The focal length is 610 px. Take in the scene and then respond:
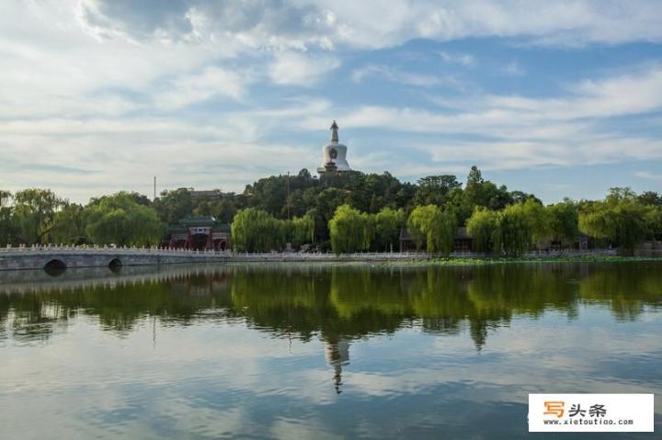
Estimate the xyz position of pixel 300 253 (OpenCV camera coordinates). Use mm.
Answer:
(-3284, 3627, 64625)

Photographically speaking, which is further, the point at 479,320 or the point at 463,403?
the point at 479,320

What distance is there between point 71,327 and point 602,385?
15.0 meters

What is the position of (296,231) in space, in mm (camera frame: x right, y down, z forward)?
(-3957, 1266, 69562)

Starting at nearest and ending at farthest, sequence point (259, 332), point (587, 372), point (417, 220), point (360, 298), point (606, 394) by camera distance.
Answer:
1. point (606, 394)
2. point (587, 372)
3. point (259, 332)
4. point (360, 298)
5. point (417, 220)

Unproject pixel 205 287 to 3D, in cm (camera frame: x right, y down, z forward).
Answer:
(-677, 367, 3269)

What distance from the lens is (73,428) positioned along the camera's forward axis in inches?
364

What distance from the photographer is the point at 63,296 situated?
28.5 metres

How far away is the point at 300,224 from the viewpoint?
230 feet

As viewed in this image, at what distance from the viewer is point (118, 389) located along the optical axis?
11234 millimetres

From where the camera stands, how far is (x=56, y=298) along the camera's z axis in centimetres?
2761

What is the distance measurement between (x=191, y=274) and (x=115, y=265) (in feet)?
46.0

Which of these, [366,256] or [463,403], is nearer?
[463,403]

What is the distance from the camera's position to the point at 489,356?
42.9 feet

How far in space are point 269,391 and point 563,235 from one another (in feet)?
178

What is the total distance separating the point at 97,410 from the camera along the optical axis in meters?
10.0

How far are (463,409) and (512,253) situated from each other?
50.1 m

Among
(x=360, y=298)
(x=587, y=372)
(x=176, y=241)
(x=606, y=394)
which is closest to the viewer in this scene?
(x=606, y=394)

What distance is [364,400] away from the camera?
33.4 ft

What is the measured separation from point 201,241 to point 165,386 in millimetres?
68130

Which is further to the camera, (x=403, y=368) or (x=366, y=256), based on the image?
(x=366, y=256)

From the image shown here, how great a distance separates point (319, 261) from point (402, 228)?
37.9 feet

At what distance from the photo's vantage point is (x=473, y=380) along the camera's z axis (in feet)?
36.8
